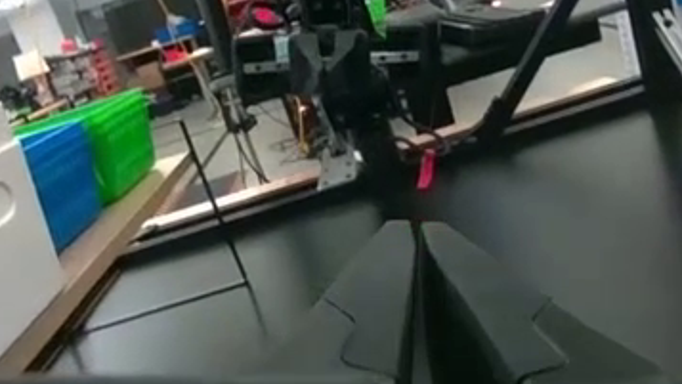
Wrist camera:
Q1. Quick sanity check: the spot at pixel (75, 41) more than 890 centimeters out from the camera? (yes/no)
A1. no

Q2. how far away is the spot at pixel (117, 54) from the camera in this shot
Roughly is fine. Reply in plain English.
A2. Roughly 442 centimeters from the viewpoint.

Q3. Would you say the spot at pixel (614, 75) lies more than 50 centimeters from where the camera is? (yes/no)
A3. yes

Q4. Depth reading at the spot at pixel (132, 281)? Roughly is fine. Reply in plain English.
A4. The spot at pixel (132, 281) sits about 67 centimeters away.

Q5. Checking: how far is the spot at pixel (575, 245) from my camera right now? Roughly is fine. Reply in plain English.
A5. It's about 46 centimeters away.

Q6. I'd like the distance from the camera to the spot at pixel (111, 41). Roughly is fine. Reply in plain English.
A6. The spot at pixel (111, 41) sits about 439 centimeters away.

